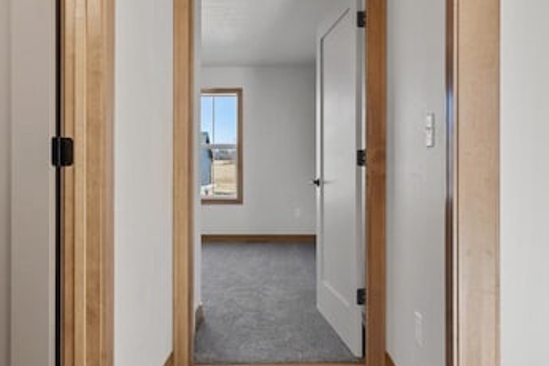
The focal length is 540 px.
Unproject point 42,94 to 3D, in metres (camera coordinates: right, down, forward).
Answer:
(-0.65, -0.25, 1.52)

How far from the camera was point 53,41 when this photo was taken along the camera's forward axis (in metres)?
1.52

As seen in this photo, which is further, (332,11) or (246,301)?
(246,301)

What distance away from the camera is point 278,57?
6.85 metres

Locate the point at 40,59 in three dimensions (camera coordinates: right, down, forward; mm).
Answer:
(-655, -347, 1516)

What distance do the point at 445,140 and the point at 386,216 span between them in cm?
98

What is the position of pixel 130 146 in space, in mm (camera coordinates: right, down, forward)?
(-503, -129, 1902)

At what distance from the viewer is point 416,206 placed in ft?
6.83

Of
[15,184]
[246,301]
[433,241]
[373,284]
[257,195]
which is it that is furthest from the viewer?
[257,195]

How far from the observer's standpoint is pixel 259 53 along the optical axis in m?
6.59

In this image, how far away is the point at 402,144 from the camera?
2319mm

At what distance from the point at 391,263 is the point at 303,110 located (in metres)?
5.04

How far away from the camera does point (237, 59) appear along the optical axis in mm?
6956

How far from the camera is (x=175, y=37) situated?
2.61 meters

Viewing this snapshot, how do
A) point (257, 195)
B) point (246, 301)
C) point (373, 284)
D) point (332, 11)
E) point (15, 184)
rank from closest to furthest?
point (15, 184)
point (373, 284)
point (332, 11)
point (246, 301)
point (257, 195)

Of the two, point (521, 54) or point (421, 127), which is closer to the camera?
point (521, 54)

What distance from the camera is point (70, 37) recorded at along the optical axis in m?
1.53

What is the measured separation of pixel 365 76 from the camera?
2686 millimetres

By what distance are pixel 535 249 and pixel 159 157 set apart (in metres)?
1.52

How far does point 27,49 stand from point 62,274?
64cm

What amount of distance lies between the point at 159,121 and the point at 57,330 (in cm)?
107

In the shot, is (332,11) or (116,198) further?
(332,11)

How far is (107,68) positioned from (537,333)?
1.51 meters
